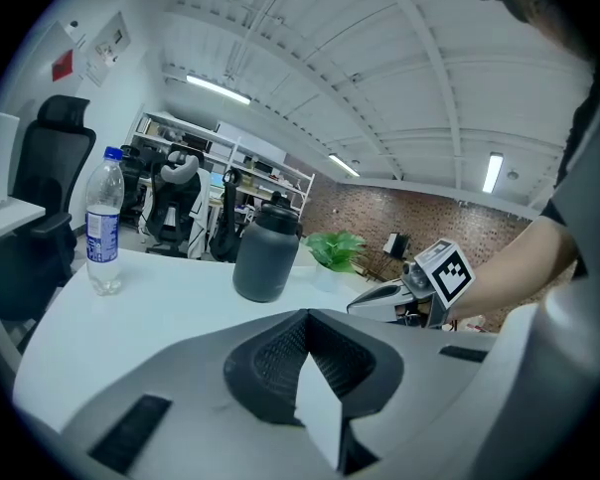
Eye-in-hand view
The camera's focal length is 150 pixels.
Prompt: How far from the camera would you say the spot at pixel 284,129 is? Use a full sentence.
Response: Along the camera's viewing axis, the spot at pixel 284,129 is 2.95 metres out.

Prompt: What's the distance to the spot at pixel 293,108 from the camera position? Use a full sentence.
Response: The spot at pixel 293,108 appears at a camera distance of 2.40 metres.

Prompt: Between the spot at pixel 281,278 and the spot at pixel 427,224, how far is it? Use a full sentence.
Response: The real-world distance between the spot at pixel 427,224 and the spot at pixel 281,278 is approximately 3.92 metres.

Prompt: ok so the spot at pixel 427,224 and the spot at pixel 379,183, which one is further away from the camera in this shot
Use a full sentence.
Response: Looking at the spot at pixel 427,224 and the spot at pixel 379,183, the one further back is the spot at pixel 379,183.

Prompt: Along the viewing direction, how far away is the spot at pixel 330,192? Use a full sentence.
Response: The distance from the camera to the spot at pixel 330,192 is 5.19 metres.

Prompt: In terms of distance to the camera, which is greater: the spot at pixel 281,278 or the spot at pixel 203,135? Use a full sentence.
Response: In this photo, of the spot at pixel 281,278 and the spot at pixel 203,135, the more distant one is the spot at pixel 203,135.

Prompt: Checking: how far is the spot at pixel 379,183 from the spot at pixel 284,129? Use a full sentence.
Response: Between the spot at pixel 379,183 and the spot at pixel 284,129, the distance is 2.95 metres.

